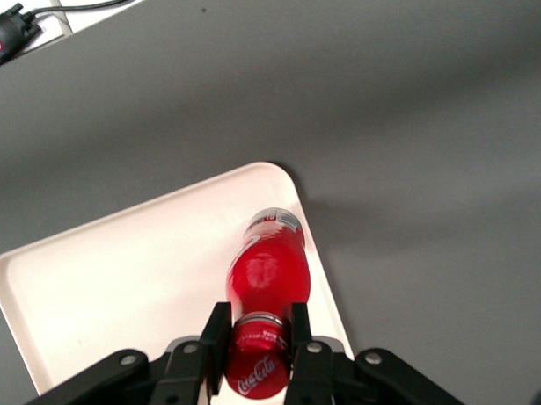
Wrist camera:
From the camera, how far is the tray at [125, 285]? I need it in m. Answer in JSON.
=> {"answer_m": 0.373}
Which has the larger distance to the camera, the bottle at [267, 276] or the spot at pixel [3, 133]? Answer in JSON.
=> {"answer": "spot at pixel [3, 133]"}
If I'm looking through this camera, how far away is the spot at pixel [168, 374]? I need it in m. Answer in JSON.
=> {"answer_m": 0.094}
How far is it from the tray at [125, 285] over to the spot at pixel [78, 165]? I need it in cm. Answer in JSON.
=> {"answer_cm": 13.8}
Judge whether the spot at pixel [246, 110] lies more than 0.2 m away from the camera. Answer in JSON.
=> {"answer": true}
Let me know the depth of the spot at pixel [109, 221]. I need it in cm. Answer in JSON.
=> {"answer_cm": 36.8}
